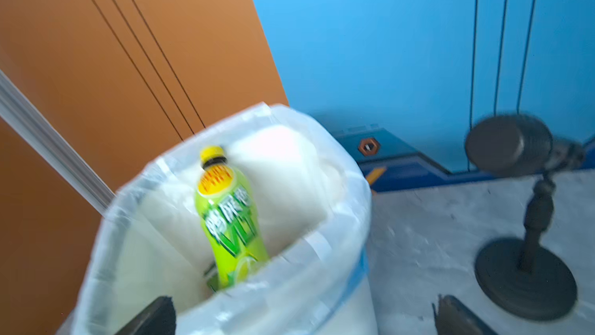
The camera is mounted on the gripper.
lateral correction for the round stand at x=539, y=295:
Right
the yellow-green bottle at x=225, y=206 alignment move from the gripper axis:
Left 0.084 metres, down 0.090 metres
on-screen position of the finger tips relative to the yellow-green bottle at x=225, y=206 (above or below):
Below
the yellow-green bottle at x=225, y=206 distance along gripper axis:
0.179 metres
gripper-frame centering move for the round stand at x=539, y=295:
Right 0.315 metres, down 0.225 metres
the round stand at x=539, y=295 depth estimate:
0.353 metres
